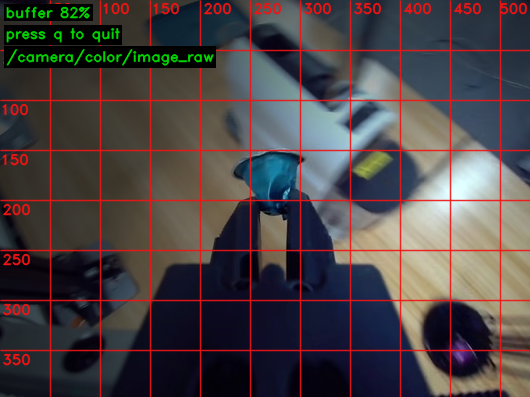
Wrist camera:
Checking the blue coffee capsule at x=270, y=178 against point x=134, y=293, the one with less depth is the blue coffee capsule at x=270, y=178.
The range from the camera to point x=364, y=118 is 24.2 centimeters.
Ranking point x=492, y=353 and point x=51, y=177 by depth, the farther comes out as point x=51, y=177.
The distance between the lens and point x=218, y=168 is 46.2 centimeters.
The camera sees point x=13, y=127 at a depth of 45.8 centimeters.
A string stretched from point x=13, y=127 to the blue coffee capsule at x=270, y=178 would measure 62.7 centimeters.
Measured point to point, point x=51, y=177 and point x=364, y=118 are 52.5 centimeters apart.
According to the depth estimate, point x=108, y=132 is 47.6 centimeters from the camera.
